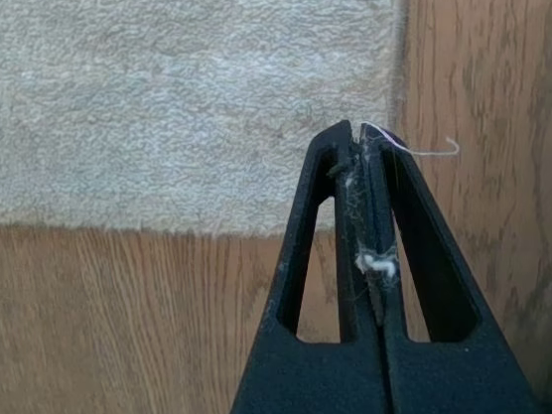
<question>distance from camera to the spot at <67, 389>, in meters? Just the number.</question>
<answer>0.583</answer>
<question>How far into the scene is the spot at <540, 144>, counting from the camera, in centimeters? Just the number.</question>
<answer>44.6</answer>
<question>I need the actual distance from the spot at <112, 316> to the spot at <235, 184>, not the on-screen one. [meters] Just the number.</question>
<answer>0.176</answer>
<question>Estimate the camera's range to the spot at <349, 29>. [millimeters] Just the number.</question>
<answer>405</answer>
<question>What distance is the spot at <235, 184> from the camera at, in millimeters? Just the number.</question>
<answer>449</answer>
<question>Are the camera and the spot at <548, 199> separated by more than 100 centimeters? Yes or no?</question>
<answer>no</answer>
